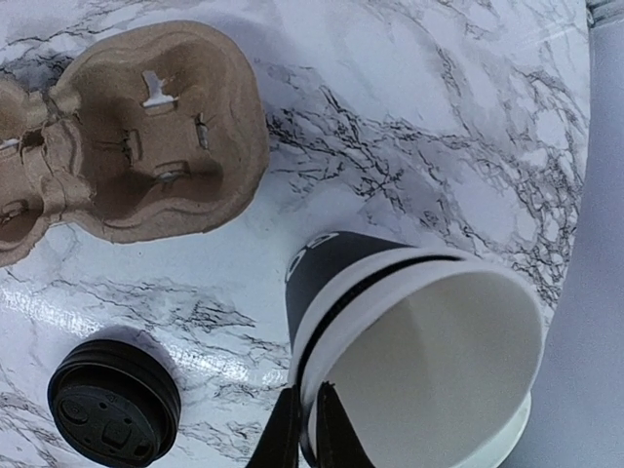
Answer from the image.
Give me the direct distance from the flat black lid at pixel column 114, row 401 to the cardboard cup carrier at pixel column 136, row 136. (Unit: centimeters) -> Roughly 15.1 cm.
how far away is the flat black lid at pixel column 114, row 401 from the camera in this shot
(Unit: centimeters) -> Roughly 15.1 cm.
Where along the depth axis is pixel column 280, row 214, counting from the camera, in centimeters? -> Roughly 20.2 cm.
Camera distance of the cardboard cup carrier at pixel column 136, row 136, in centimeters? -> Roughly 17.3 cm.
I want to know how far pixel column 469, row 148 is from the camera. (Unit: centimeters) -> Roughly 23.1 cm.
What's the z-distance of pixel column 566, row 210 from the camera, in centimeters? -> Roughly 26.9 cm.
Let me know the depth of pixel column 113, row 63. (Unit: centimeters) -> Roughly 13.5 cm.
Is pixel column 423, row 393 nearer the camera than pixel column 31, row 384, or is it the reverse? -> Pixel column 423, row 393.
